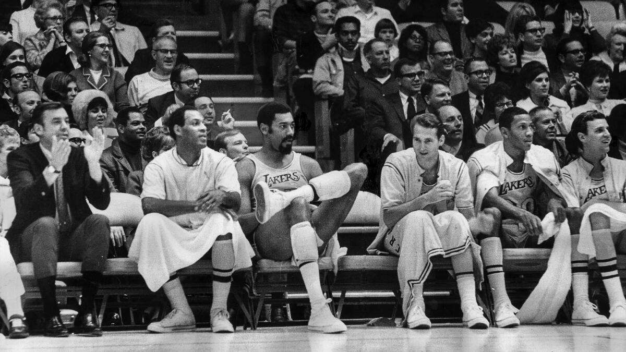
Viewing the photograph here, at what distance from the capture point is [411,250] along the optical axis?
11398 millimetres

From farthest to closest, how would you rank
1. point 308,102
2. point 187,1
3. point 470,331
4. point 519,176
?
point 187,1 > point 308,102 > point 519,176 > point 470,331

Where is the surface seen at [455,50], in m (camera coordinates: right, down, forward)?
(1.33, -1.17, 17.70)

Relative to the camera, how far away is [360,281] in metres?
12.2

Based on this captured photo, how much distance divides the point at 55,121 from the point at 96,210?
801mm

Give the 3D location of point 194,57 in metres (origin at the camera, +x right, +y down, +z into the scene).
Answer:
(-1.06, -1.06, 16.86)

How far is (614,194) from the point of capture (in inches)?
506

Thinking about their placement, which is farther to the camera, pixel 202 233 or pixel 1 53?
pixel 1 53

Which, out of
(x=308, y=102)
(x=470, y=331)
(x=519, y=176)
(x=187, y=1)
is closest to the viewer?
(x=470, y=331)

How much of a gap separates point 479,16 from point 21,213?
348 inches

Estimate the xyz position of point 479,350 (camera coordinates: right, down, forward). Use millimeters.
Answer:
(749, 786, 8523)

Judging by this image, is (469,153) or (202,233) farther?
(469,153)

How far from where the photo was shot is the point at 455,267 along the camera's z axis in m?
11.5

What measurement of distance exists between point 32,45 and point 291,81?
215cm

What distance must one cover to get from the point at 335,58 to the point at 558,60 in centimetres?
337

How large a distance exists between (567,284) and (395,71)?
12.1ft

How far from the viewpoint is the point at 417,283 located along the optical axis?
1130cm

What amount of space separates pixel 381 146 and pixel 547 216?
2.19 metres

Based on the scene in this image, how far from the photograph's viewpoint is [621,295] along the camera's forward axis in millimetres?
11750

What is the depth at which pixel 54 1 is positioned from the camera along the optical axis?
629 inches

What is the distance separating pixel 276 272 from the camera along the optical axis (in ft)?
38.2

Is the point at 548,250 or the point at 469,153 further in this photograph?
the point at 469,153

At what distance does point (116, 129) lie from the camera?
13750 mm
